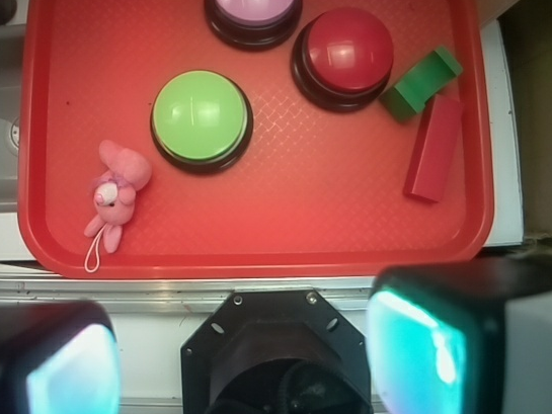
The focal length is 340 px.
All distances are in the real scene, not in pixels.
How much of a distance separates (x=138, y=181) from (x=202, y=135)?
0.227 ft

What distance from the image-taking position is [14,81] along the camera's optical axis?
11.09 inches

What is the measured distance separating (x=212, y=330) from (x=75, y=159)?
0.19m

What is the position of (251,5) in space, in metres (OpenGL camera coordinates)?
(-0.020, 0.173, -0.278)

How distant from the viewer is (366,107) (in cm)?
31.7

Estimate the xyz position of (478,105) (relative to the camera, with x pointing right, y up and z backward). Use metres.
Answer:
(0.191, 0.095, -0.316)

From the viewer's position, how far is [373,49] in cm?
28.4

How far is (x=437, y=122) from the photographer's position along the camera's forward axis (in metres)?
0.31

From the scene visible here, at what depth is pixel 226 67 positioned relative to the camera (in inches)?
11.97

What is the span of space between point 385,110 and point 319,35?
0.308 feet

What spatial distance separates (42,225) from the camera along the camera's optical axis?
0.28m

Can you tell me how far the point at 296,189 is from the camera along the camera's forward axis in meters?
0.31

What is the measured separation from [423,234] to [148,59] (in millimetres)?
304

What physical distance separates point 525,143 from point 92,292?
446mm

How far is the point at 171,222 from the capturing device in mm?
293

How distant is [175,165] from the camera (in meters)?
0.29

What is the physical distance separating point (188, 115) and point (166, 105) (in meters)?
0.02

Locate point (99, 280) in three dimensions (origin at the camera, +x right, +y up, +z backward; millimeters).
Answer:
(-156, -66, -282)
